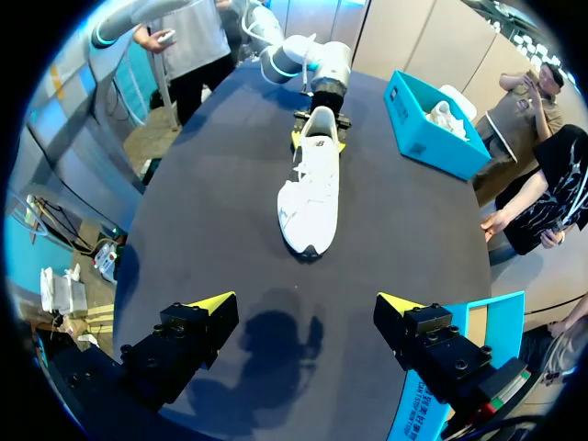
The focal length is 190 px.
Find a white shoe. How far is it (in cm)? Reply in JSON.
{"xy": [309, 195], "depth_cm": 30.3}
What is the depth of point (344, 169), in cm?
42.8
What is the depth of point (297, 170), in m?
0.325
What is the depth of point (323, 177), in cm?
31.2
